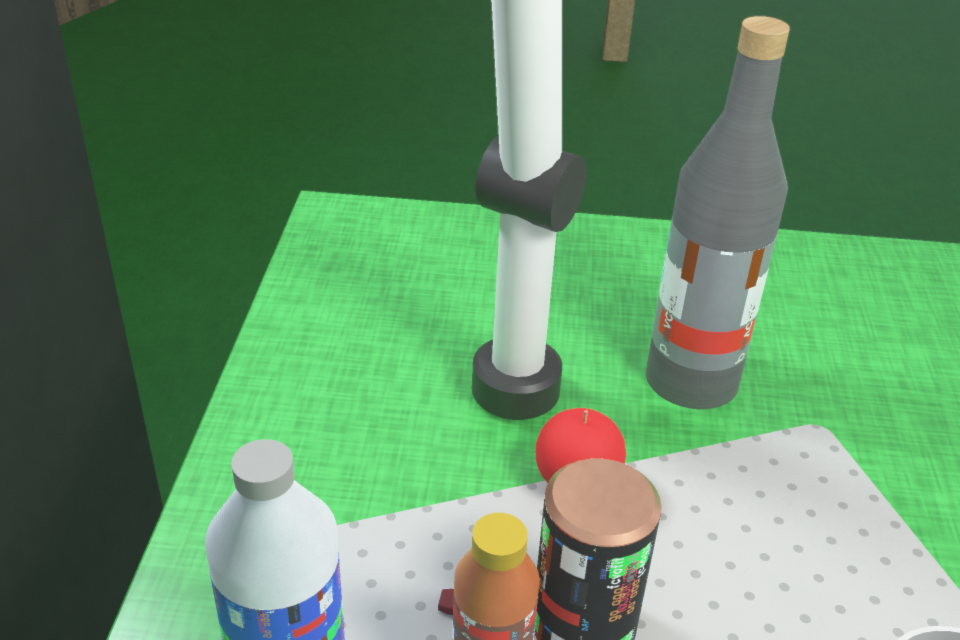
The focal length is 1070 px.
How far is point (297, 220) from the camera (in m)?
1.04
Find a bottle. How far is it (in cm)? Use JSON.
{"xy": [496, 583], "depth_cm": 58.1}
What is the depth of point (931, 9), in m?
3.69
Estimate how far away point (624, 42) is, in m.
3.22
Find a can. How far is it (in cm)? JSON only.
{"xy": [595, 551], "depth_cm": 58.7}
